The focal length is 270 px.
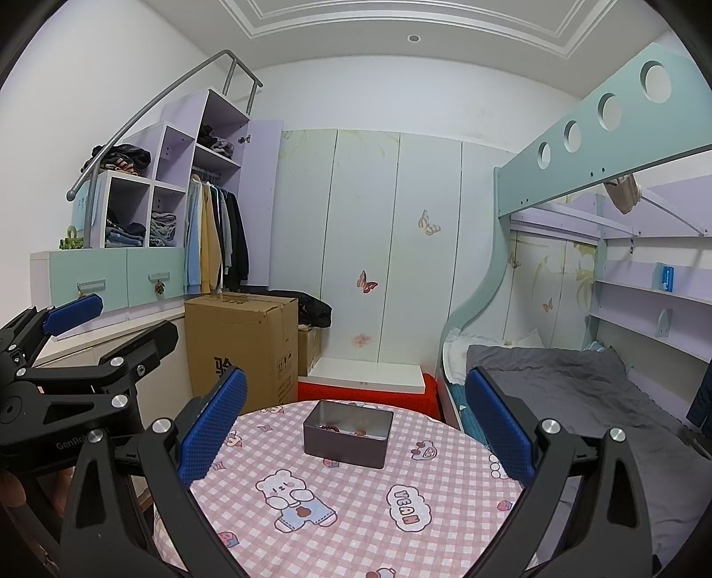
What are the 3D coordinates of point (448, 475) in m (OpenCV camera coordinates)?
(0.156, 0.313, 0.368)

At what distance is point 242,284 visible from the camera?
1.609 meters

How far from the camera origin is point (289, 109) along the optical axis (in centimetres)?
158.0

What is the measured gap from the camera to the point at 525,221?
4.636 ft

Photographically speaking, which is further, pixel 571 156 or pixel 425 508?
pixel 571 156

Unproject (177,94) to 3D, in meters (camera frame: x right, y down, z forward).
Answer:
(-1.136, -1.242, 1.140)

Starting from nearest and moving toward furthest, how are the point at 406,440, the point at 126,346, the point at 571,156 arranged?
the point at 126,346, the point at 406,440, the point at 571,156

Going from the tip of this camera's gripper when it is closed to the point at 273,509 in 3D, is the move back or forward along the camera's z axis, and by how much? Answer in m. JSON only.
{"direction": "forward", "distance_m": 0.149}

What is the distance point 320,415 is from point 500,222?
147.4cm

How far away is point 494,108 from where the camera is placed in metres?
1.406

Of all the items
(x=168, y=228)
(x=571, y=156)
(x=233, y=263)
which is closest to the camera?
(x=571, y=156)

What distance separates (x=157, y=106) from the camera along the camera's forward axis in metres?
1.029

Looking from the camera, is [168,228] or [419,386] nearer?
[168,228]

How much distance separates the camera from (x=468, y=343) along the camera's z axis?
58.30 inches

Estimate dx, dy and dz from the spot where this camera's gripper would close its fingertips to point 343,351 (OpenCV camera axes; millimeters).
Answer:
(-75, 355, 1568)

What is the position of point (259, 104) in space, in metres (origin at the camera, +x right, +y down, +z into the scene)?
(-0.707, -1.356, 1.602)

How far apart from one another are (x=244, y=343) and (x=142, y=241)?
24.49 inches

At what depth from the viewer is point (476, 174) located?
146.3cm

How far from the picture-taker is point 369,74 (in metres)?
1.487

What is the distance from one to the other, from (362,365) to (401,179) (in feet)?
3.723

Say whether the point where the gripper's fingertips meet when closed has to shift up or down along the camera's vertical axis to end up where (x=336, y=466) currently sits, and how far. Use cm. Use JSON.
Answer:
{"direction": "down", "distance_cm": 26.1}

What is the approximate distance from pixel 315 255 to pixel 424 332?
0.805 meters

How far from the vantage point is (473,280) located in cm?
154.0

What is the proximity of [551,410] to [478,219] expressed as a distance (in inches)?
44.49

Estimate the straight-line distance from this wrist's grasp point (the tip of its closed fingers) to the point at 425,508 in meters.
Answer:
0.341

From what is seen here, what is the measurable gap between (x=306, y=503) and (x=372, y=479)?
116mm
